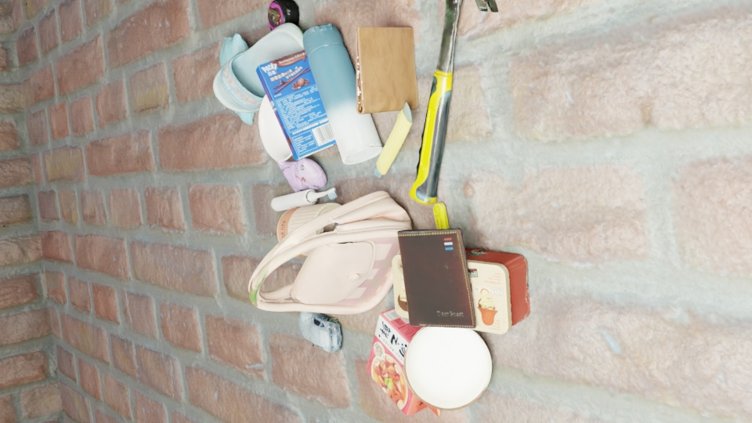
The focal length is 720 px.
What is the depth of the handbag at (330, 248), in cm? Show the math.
Opposite edges: (251, 302), (412, 221)
True size across the line of sight ≈ 25.3 cm
Apparent size = √((412 - 251)² + (302 - 221)²) = 180 px
Depth = focal length × true size / apparent size = 720 × 25.3 / 180 = 101.2 cm
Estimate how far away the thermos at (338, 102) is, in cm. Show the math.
Opposite edges: (317, 26), (365, 161)
True size across the line of sight ≈ 21.7 cm
Apparent size = √((365 - 317)² + (161 - 26)²) = 143 px
Depth = focal length × true size / apparent size = 720 × 21.7 / 143 = 109.3 cm
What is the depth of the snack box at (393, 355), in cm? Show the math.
Opposite edges: (384, 311), (408, 415)
True size across the line of sight ≈ 15.5 cm
Apparent size = √((408 - 384)² + (415 - 311)²) = 107 px
Depth = focal length × true size / apparent size = 720 × 15.5 / 107 = 104.3 cm
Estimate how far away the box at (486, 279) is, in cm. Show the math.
Opposite edges: (393, 291), (528, 291)
True size across the line of sight ≈ 17.2 cm
Apparent size = 528 - 393 = 135 px
Depth = focal length × true size / apparent size = 720 × 17.2 / 135 = 91.7 cm
